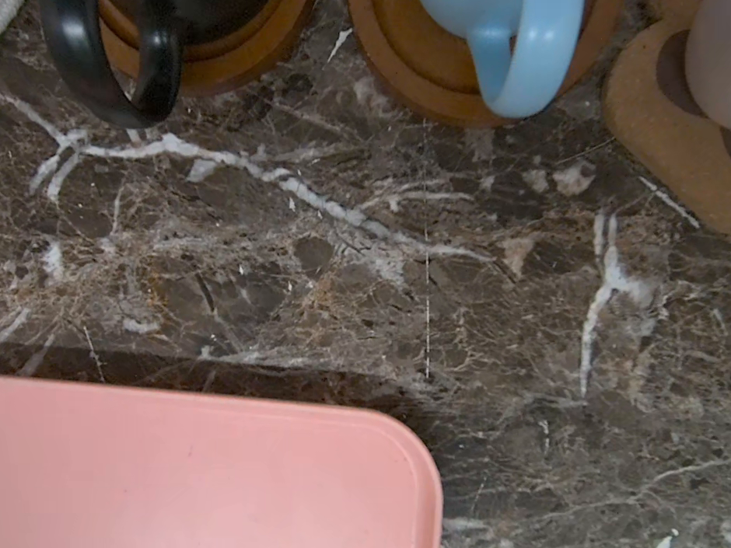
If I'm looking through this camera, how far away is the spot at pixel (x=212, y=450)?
0.215m
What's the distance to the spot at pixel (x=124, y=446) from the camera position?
0.216m
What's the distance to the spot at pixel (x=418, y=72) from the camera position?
0.214m
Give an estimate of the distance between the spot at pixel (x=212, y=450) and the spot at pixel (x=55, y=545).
0.081m
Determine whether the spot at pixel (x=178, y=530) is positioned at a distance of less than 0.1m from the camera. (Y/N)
N
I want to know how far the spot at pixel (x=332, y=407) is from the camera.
0.205m
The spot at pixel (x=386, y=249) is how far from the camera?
0.221m
